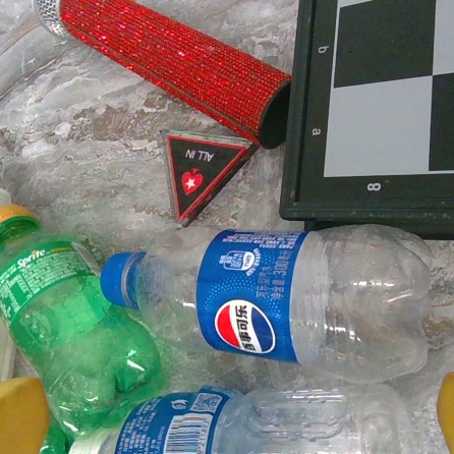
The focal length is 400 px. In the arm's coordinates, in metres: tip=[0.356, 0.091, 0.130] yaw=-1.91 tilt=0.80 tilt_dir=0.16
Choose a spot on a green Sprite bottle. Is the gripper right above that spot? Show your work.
Green Sprite bottle: at (94, 358)
Spot straight below the gripper: (320, 373)
Gap right in the image: about -0.109 m
Gap up in the image: about 0.006 m
Image right, in the arm's axes = (cos(yaw), sin(yaw)) = (cos(-1.91), sin(-1.91)) = (-0.333, -0.943)
Image up, in the arm's axes = (-sin(yaw), cos(yaw)) = (0.943, -0.333)
Move = gap right * image right + gap up * image up = -0.109 * (-0.333, -0.943) + 0.006 * (0.943, -0.333) = (0.042, 0.101) m
New position = tip + move = (0.356, 0.091) + (0.042, 0.101) = (0.398, 0.192) m
Length of the move = sqrt(0.042^2 + 0.101^2) = 0.109 m
Lined up (within 0.02 m)? 0.109 >= 0.02, so no
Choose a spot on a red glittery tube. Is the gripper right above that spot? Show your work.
Red glittery tube: at (223, 81)
Spot straight below the gripper: (320, 373)
Gap right in the image: about -0.042 m
Gap up in the image: about 0.143 m
Image right, in the arm's axes = (cos(yaw), sin(yaw)) = (cos(-1.91), sin(-1.91)) = (-0.333, -0.943)
Image up, in the arm's axes = (-sin(yaw), cos(yaw)) = (0.943, -0.333)
Move = gap right * image right + gap up * image up = -0.042 * (-0.333, -0.943) + 0.143 * (0.943, -0.333) = (0.149, -0.008) m
New position = tip + move = (0.356, 0.091) + (0.149, -0.008) = (0.505, 0.083) m
Length of the move = sqrt(0.149^2 + (-0.008)^2) = 0.149 m
Lined up (within 0.02 m)? 0.149 >= 0.02, so no
